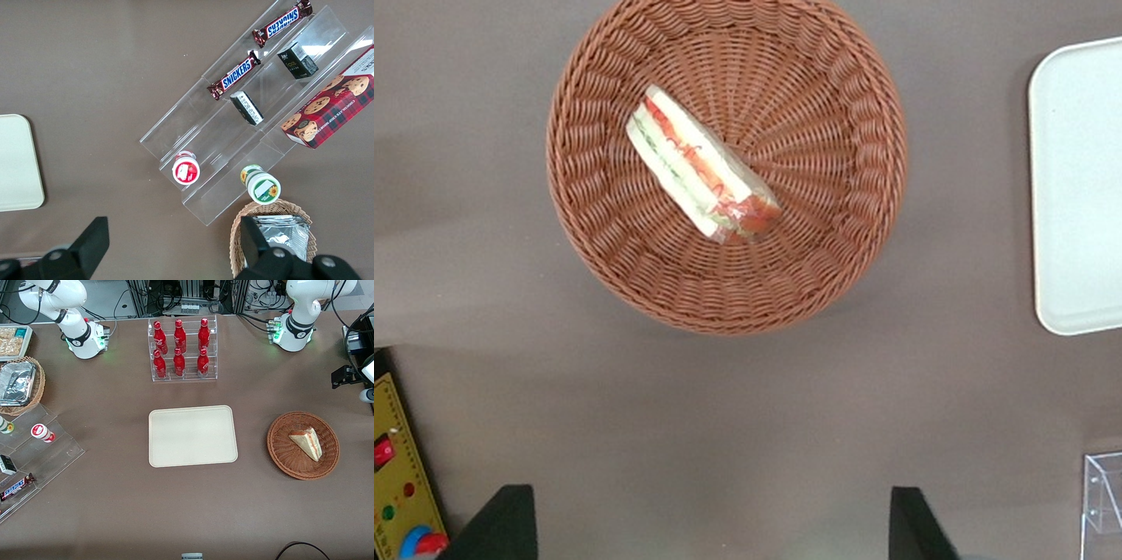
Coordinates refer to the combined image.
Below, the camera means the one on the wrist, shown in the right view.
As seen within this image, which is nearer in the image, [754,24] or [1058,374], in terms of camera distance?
[754,24]

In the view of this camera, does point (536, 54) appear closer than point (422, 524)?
Yes

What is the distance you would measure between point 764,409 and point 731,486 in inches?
3.93

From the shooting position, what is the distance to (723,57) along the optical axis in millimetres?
512

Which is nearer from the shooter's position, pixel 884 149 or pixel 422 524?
pixel 884 149

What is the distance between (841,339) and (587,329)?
0.820 ft

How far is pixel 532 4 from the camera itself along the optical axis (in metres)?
0.52

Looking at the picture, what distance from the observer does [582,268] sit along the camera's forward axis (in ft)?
1.90

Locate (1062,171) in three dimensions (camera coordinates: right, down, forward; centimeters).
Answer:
(28.6, -9.9, 54.4)

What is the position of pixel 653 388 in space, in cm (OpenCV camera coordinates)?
(-9.6, 11.1, 61.2)

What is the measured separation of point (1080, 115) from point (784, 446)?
1.383 feet

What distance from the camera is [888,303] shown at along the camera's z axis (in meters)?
0.58

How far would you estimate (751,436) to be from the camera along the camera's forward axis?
2.052ft

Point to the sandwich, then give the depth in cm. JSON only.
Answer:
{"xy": [702, 168], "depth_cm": 45.0}

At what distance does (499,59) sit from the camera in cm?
53.0

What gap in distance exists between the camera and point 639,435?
0.63 metres

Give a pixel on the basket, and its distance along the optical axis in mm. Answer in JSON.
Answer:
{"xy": [597, 219], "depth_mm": 534}

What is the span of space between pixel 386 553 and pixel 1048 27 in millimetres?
762

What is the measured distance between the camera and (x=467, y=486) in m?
0.65
